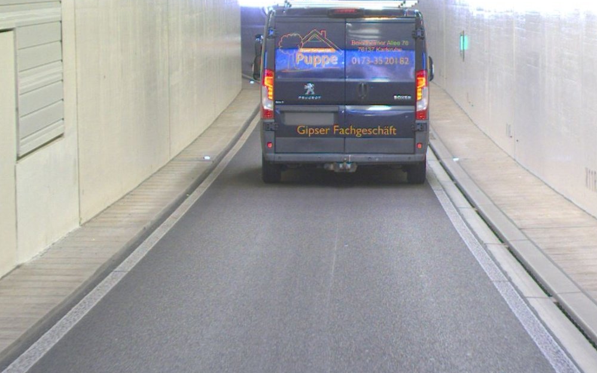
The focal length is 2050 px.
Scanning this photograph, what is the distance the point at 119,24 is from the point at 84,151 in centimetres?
312

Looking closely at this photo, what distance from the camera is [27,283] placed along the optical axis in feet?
47.8

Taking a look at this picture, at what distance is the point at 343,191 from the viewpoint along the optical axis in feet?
81.0

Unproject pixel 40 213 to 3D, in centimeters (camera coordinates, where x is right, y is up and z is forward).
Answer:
(-196, -20, 1566)

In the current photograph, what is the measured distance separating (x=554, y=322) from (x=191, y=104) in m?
16.9

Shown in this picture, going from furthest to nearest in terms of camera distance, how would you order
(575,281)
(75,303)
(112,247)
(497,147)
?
(497,147), (112,247), (575,281), (75,303)

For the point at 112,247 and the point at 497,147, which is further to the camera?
the point at 497,147

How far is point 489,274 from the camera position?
51.9ft

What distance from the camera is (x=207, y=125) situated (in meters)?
32.5

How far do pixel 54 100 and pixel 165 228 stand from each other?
3.37m

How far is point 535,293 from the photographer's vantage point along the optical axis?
47.2 ft

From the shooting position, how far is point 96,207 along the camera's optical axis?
19.0m

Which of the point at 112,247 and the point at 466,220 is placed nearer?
the point at 112,247

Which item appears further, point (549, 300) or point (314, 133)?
point (314, 133)

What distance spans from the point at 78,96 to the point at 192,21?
39.1ft

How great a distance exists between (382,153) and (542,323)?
11.0 metres

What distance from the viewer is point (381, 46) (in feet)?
78.2

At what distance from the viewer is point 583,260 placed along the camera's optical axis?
54.3ft

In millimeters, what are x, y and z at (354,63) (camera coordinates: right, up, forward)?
(652, 1427, 23853)

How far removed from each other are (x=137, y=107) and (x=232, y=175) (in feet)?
15.6

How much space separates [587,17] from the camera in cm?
2173

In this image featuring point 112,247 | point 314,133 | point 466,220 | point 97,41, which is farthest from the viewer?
point 314,133

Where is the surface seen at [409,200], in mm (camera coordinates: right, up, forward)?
(1256, -155, 23166)
